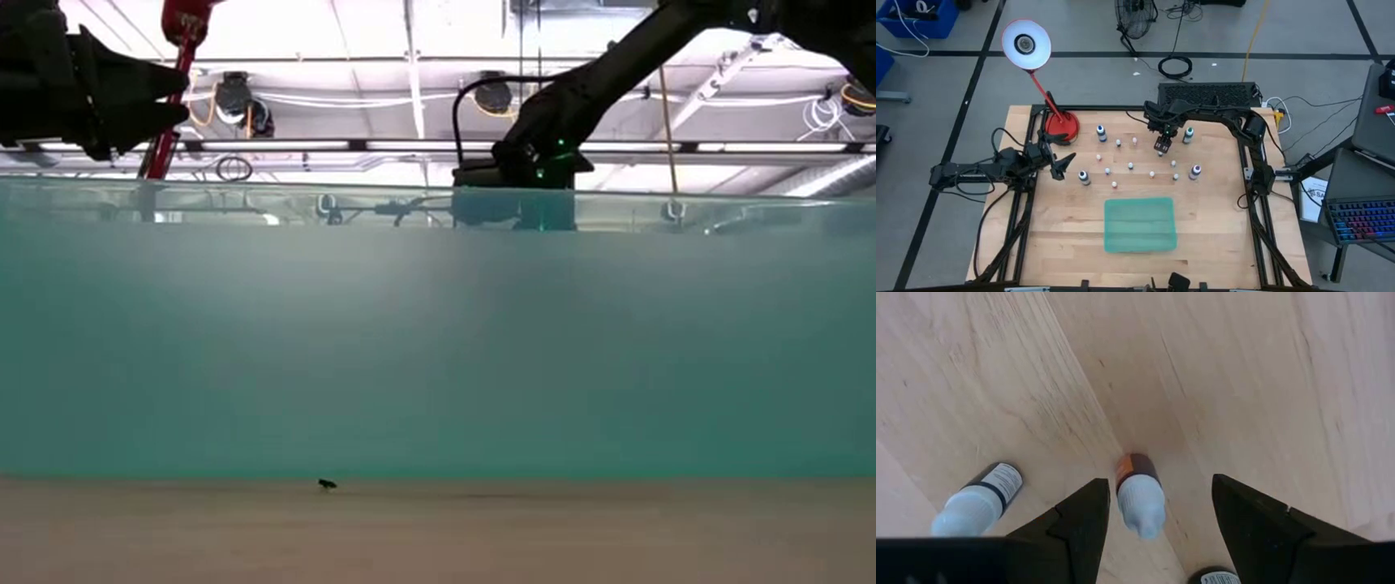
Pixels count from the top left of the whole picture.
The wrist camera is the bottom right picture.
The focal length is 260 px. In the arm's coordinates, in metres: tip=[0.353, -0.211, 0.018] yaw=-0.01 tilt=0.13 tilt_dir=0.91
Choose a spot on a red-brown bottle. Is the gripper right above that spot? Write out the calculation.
Red-brown bottle: pixel (1139, 494)
Where the gripper would land: (1160, 480)
Gap right in the image ~ -0.010 m
Gap up in the image ~ -0.002 m
Image right, in the arm's axes = (cos(yaw), sin(yaw)) = (cos(-0.01), sin(-0.01)) = (1.000, -0.010)
Image up, in the arm's axes = (-sin(yaw), cos(yaw)) = (0.010, 1.000)
Move = gap right * image right + gap up * image up = -0.010 * (1.000, -0.010) + (-0.002) * (0.010, 1.000) = (-0.010, -0.002) m
New position = tip + move = (0.353, -0.211) + (-0.010, -0.002) = (0.343, -0.213) m
Length of the move = sqrt((-0.010)**2 + (-0.002)**2) = 0.010 m
Lined up (within 0.02 m)? 0.010 < 0.02, so yes
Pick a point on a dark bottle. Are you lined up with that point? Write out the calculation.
Dark bottle: pixel (978, 504)
Where the gripper would land: (1160, 480)
Gap right in the image ~ -0.073 m
Gap up in the image ~ -0.005 m
Image right, in the arm's axes = (cos(yaw), sin(yaw)) = (cos(-0.01), sin(-0.01)) = (1.000, -0.010)
Image up, in the arm's axes = (-sin(yaw), cos(yaw)) = (0.010, 1.000)
Move = gap right * image right + gap up * image up = -0.073 * (1.000, -0.010) + (-0.005) * (0.010, 1.000) = (-0.073, -0.004) m
New position = tip + move = (0.353, -0.211) + (-0.073, -0.004) = (0.280, -0.215) m
Length of the move = sqrt((-0.073)**2 + (-0.004)**2) = 0.073 m
Lined up (within 0.02 m)? 0.073 >= 0.02, so no
